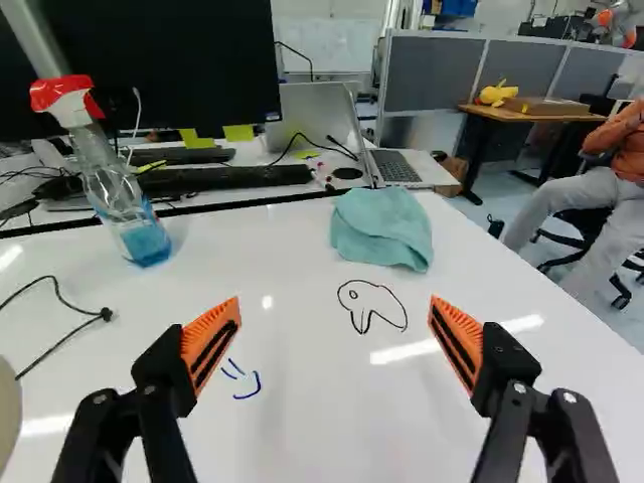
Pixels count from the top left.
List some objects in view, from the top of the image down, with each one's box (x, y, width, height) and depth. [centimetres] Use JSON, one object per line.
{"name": "black computer monitor", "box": [36, 0, 245, 136], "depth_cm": 51.9}
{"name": "spray bottle", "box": [30, 74, 141, 193], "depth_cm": 31.4}
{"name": "yellow plush toy", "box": [477, 78, 41, 30], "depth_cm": 202.8}
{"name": "silver laptop", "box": [266, 82, 93, 70], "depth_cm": 80.0}
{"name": "silver laptop", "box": [344, 91, 98, 98], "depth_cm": 71.0}
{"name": "cardboard box", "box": [502, 98, 88, 18], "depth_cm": 179.4}
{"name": "wooden desk", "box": [458, 104, 149, 101], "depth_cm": 185.8}
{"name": "yellow sticky note", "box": [223, 125, 31, 17], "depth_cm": 66.7}
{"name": "yellow sticky note", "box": [179, 129, 36, 20], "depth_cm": 62.0}
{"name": "black keyboard", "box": [130, 147, 106, 20], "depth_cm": 77.2}
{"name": "black keyboard", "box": [369, 149, 53, 33], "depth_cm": 72.3}
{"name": "yellow sticky note", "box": [294, 150, 26, 9], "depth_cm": 85.7}
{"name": "black office chair", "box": [530, 152, 114, 158], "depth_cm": 125.0}
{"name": "black keyboard", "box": [138, 164, 175, 33], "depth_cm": 57.9}
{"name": "teal cloth", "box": [330, 187, 103, 86], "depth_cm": 43.7}

